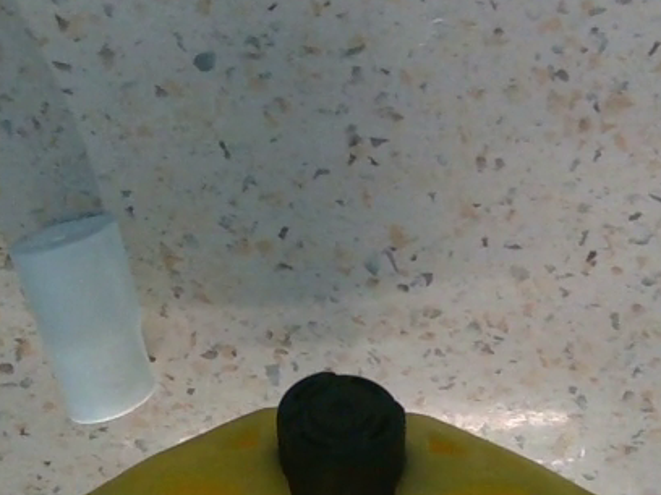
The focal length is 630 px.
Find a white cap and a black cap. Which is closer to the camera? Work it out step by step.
White cap: at (85, 316), depth ≈ 10.8 cm
Black cap: at (339, 456), depth ≈ 7.4 cm
Depths: 7.4 < 10.8
Closer to the camera: black cap
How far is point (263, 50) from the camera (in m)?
0.102
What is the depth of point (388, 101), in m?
0.106
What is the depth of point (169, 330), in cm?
11.4
